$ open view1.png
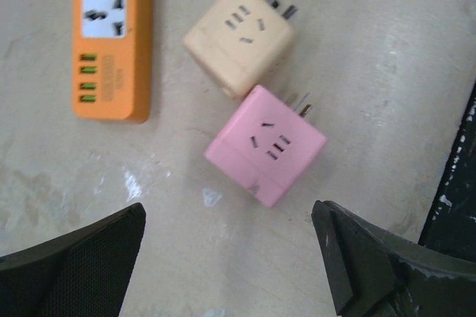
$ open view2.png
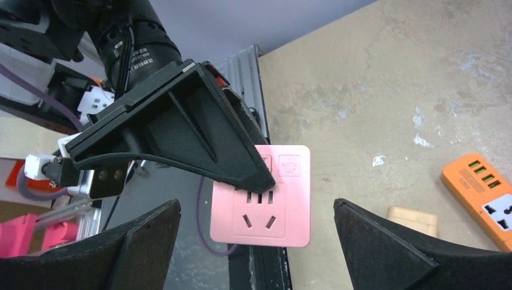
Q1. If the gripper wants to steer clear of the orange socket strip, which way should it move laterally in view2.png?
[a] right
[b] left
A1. b

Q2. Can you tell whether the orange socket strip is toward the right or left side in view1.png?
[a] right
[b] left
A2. b

